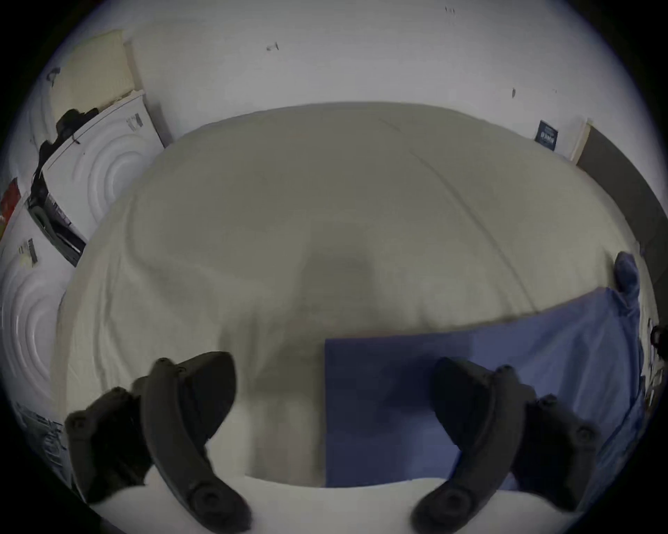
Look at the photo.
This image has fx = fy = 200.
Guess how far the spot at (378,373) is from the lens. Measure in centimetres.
9.5
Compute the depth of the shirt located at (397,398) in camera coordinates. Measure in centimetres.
8.7
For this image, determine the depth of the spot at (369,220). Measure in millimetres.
168
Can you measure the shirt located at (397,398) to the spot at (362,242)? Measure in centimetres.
11.3
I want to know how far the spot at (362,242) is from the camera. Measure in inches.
6.1
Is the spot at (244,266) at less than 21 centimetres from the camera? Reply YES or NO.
YES
